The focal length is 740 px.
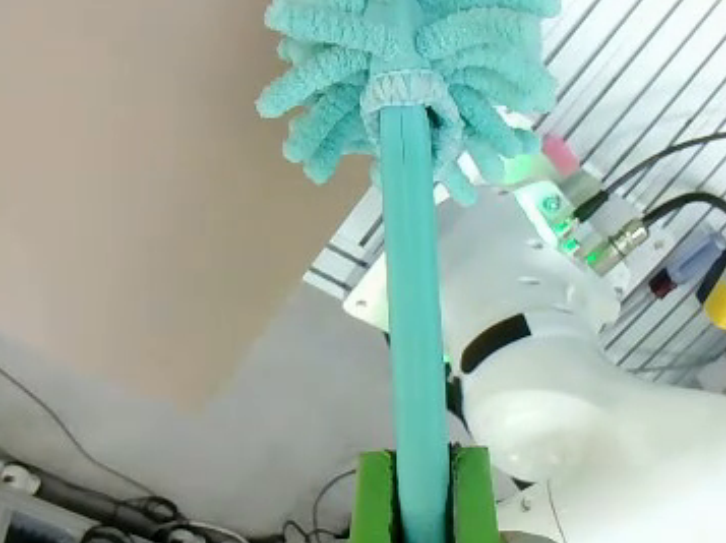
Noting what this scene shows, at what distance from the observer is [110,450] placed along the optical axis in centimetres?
181.3

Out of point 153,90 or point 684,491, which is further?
point 153,90

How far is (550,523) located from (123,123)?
1.153ft

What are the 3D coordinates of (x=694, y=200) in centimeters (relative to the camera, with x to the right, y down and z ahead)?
(30.7, -6.7, 63.8)

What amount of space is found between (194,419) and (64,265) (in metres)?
1.340

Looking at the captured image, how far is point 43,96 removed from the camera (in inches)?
17.09

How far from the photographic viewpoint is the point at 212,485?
1.907 metres

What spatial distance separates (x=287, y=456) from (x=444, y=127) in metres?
1.807

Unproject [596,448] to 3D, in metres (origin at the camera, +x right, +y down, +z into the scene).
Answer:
(0.135, 0.102, 0.404)

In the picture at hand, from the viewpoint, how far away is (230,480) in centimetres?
190.0

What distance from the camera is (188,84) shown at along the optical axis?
44.0 cm

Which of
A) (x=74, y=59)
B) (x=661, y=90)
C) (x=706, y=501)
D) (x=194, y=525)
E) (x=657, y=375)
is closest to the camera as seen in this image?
(x=706, y=501)

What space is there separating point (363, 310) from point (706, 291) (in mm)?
366

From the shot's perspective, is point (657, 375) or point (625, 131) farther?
point (657, 375)

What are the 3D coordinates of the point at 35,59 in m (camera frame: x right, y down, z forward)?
(-0.205, -0.133, 0.420)

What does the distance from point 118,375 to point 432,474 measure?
48.2 centimetres

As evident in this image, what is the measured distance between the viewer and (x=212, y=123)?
17.94 inches

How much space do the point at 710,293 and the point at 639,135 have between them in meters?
0.206

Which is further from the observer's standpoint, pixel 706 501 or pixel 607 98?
pixel 607 98

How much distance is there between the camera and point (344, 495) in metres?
1.968

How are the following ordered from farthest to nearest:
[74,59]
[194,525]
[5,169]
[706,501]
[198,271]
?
[194,525] → [198,271] → [5,169] → [74,59] → [706,501]

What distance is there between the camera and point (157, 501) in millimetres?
1927

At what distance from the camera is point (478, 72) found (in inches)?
5.74
